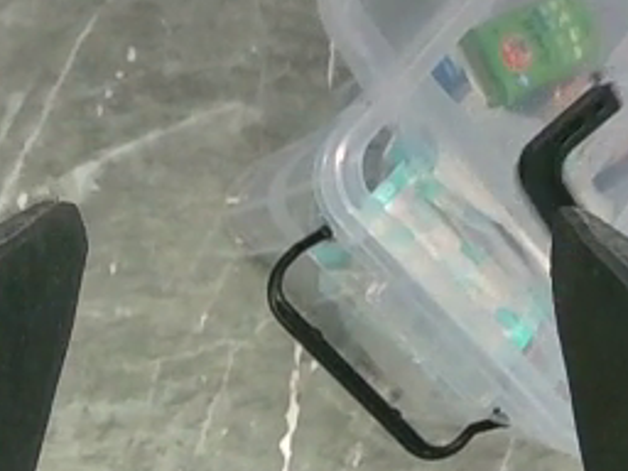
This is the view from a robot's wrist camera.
Question: Of the spot at pixel [379, 430] and the spot at pixel [555, 423], which sits deeper in the scene?
a) the spot at pixel [379, 430]
b) the spot at pixel [555, 423]
Answer: a

Question: I'd like the distance from the camera to the spot at pixel [327, 236].
a) 36.7 centimetres
b) 74.5 centimetres
Answer: a

Question: How far from the camera would you say the spot at pixel [101, 123] is?
a) 21.8 centimetres
b) 43.3 centimetres
c) 85.8 centimetres
Answer: b

Question: what depth is the spot at pixel [258, 440] at
a) 80.3 centimetres
b) 45.1 centimetres
c) 25.3 centimetres
Answer: b

Question: What's the camera depth reading for the spot at pixel [410, 231]?
a) 34.9 centimetres
b) 52.8 centimetres
c) 79.8 centimetres
Answer: a

Question: Compute the norm of the vector from the spot at pixel [555, 423] to the spot at pixel [327, 236].
a) 5.3 centimetres
b) 10.9 centimetres
Answer: b

Question: what depth is the spot at pixel [518, 89] at
a) 10.2 centimetres
b) 5.4 centimetres
c) 37.4 centimetres
d) 19.6 centimetres
Answer: c

